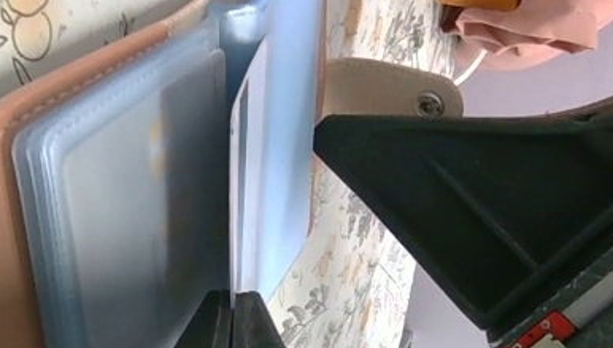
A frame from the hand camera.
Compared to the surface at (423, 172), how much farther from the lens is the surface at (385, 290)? ~0.263m.
